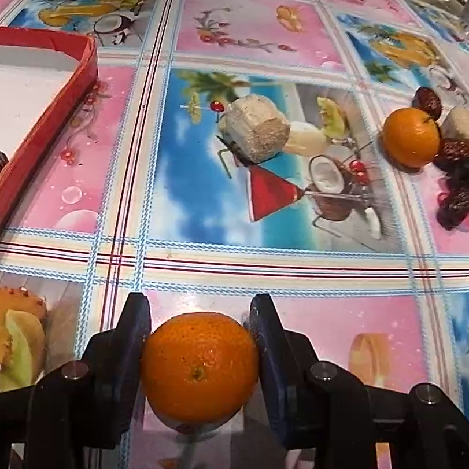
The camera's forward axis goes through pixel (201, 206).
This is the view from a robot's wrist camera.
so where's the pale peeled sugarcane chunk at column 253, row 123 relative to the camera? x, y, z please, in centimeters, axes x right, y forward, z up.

2.5, 16.3, 4.1

